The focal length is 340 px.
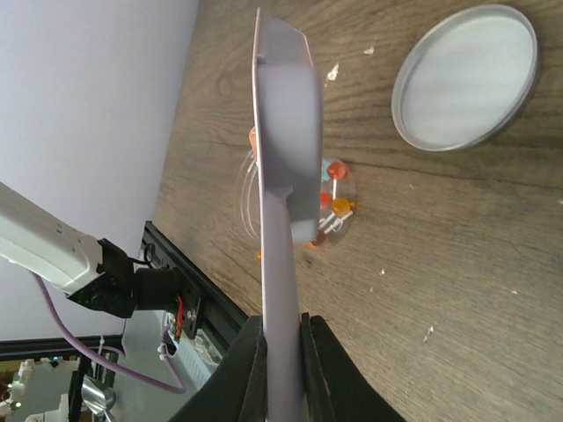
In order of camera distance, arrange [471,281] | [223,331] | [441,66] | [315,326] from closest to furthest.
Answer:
[315,326] < [471,281] < [441,66] < [223,331]

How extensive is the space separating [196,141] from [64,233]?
26.3 cm

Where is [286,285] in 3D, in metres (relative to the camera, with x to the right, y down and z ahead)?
(0.002, 0.019, 0.089)

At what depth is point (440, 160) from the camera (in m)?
0.21

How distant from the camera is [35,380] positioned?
1.15m

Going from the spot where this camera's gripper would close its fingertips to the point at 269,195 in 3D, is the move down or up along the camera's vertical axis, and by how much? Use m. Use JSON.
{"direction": "up", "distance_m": 0.040}

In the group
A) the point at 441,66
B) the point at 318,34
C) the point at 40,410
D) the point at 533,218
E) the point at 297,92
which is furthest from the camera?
the point at 40,410

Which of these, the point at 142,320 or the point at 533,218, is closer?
the point at 533,218

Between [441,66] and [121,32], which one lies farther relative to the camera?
[121,32]

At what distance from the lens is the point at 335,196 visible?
0.28 metres

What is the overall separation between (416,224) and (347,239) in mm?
62

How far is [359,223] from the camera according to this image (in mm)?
262

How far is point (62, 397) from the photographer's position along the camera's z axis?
1202 mm

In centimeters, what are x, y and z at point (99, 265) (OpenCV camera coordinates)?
(-22.6, 6.9, 42.8)

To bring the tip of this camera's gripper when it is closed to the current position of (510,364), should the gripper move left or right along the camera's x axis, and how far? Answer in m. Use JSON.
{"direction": "right", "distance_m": 0.112}

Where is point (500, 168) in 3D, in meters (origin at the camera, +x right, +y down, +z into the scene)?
(0.120, -0.023, 0.184)

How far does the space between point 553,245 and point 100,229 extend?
0.78 metres

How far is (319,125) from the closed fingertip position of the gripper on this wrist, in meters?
0.07

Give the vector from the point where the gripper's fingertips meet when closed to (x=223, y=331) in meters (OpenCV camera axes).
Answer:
(-0.070, 0.110, 0.316)

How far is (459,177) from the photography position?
202 mm

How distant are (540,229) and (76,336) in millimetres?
880

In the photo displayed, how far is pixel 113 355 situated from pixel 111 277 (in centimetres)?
49.5

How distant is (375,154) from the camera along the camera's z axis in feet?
0.85

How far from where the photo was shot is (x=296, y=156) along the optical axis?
121 mm

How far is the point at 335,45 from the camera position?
31.6cm

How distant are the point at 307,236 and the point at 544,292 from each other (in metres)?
0.12

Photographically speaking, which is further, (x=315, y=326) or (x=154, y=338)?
(x=154, y=338)
